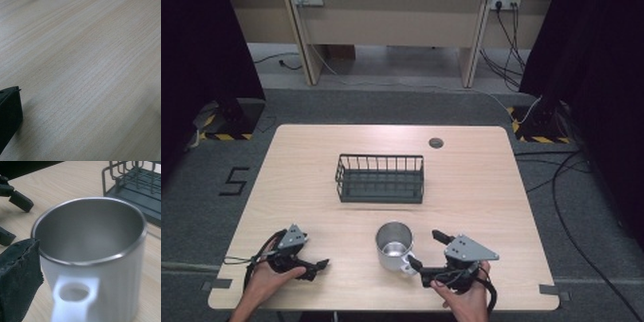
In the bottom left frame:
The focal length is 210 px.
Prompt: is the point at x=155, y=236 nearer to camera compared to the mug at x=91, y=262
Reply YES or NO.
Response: NO.

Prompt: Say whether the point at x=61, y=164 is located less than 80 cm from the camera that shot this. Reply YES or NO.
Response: YES.

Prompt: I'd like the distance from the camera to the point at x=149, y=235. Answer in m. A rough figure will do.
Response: About 0.29 m.

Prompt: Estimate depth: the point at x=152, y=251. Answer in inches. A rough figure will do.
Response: About 11 in.

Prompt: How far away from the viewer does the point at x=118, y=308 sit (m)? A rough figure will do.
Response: About 0.16 m.

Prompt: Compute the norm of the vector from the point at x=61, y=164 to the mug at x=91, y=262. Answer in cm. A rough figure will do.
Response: About 51 cm.

